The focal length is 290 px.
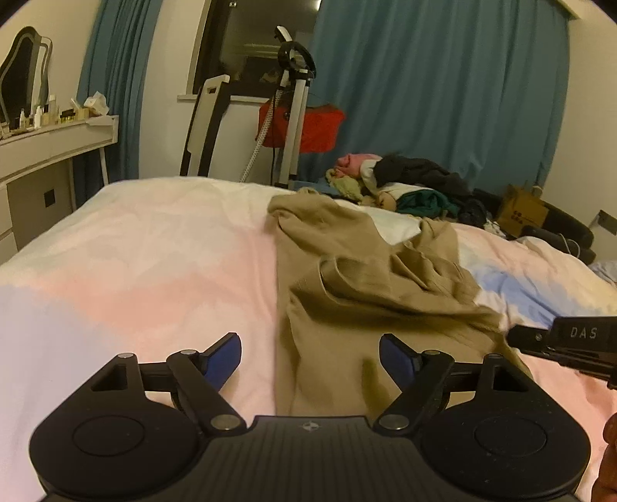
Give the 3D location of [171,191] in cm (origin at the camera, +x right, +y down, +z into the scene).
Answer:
(-26.6, -14.2, 47.4)

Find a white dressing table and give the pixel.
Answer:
(58, 143)

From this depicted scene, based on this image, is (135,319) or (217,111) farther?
(217,111)

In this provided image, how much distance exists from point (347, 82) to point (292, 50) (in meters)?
0.561

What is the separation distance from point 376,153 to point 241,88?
0.906 meters

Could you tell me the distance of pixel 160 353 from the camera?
0.208m

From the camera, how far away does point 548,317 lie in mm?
377

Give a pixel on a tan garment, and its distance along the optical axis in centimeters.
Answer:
(347, 309), 24.2 centimeters

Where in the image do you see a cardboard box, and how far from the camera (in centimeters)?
(521, 212), 130.4 centimeters

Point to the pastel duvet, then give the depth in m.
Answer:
[154, 270], 0.298 m

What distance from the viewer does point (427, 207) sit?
1142 millimetres

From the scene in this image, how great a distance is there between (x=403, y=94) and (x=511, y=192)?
83.6 cm

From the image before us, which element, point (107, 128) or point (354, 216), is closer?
point (354, 216)

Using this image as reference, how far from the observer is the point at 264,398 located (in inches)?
7.80

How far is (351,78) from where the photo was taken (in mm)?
1278

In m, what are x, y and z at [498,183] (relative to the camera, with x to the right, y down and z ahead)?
(1.121, -0.512, 1.417)

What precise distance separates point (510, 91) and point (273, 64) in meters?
1.445

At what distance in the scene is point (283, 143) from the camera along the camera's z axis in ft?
3.658

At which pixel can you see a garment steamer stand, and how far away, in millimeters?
(293, 116), 965 millimeters

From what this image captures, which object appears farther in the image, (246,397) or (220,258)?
(220,258)

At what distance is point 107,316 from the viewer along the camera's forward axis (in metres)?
0.227

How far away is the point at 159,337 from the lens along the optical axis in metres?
0.223
